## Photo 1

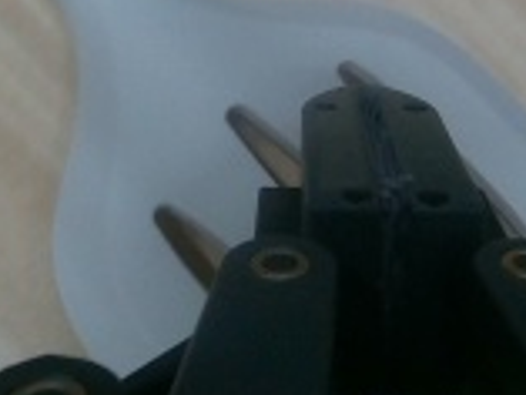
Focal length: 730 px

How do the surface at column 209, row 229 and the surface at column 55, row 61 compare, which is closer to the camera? The surface at column 209, row 229.
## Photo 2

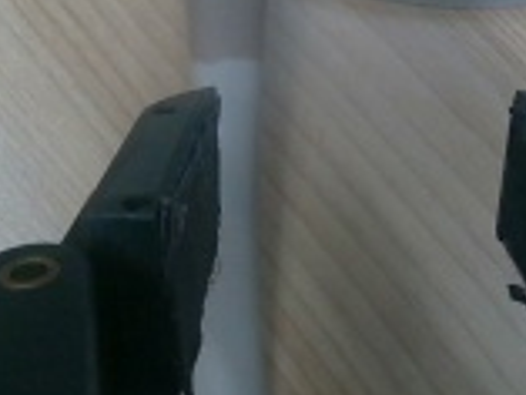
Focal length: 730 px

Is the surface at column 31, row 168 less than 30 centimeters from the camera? Yes.
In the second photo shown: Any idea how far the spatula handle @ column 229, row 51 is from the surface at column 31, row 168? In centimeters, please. 5.1 centimeters.
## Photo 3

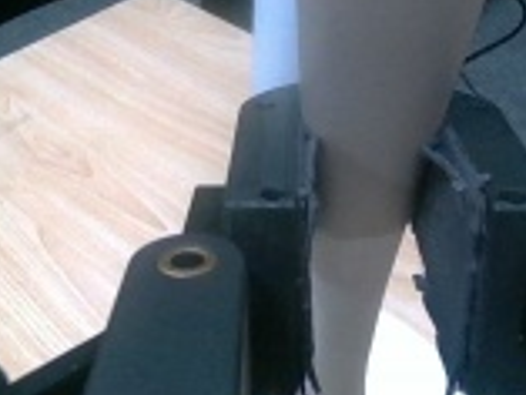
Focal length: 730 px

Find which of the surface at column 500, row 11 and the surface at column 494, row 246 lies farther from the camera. The surface at column 500, row 11.
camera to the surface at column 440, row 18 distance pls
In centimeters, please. 7.2 centimeters.
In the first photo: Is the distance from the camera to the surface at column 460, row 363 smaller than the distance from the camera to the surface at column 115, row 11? Yes.
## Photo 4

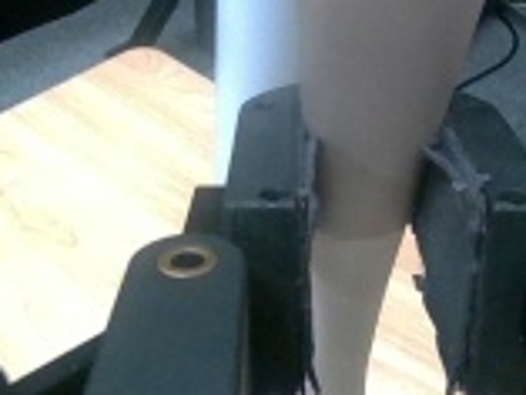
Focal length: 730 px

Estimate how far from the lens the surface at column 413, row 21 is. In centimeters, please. 7.2 centimeters.
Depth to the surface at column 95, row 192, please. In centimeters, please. 54.6 centimeters.
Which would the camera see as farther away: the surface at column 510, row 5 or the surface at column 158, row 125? The surface at column 510, row 5.
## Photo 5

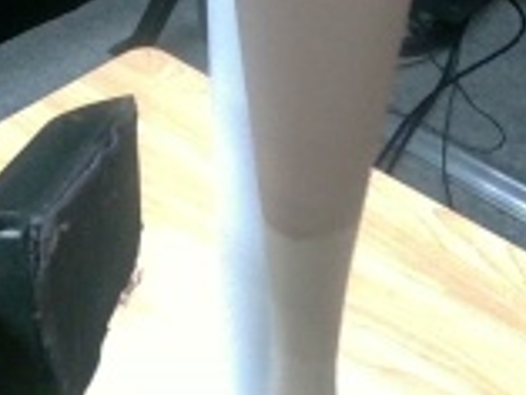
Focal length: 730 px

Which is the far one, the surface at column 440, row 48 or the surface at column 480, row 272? The surface at column 440, row 48.
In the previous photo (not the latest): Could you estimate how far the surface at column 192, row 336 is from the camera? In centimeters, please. 6.2 centimeters.
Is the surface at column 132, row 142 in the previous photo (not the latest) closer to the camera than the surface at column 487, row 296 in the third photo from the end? No.
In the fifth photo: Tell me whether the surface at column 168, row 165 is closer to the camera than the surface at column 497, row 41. Yes.
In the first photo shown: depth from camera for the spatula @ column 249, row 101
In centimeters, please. 12.5 centimeters.
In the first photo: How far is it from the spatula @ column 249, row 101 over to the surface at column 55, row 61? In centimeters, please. 3.8 centimeters.
